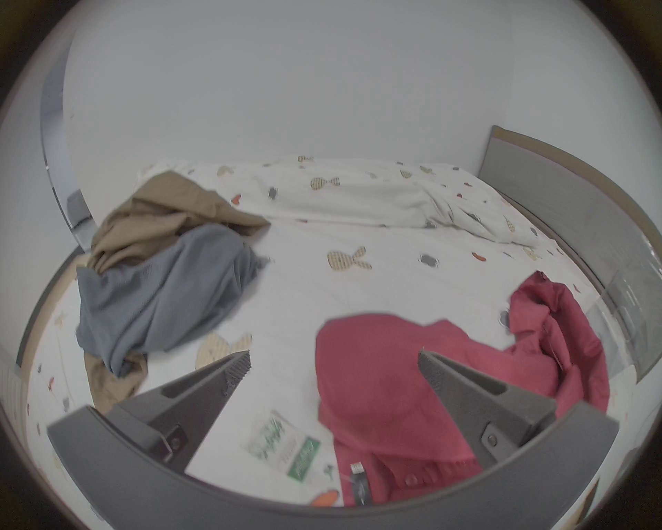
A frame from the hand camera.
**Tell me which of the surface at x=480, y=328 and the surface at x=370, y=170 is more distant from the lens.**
The surface at x=370, y=170 sits farther back.

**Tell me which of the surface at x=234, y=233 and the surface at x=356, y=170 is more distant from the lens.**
The surface at x=356, y=170 sits farther back.

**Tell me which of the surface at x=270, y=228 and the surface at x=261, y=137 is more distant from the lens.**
The surface at x=261, y=137 sits farther back.

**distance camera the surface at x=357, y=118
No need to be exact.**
It's roughly 67 centimetres from the lens.

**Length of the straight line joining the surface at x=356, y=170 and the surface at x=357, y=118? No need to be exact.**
approx 31 centimetres

